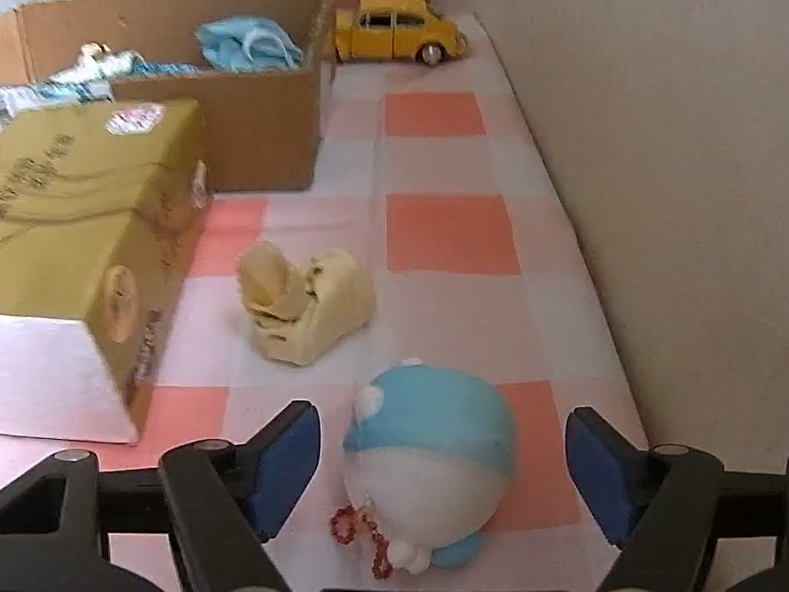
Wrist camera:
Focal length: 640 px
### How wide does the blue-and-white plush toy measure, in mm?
Around 36 mm across.

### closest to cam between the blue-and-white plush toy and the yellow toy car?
I'd say the blue-and-white plush toy.

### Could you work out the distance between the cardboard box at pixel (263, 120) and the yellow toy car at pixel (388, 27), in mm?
Around 177 mm, point to point.

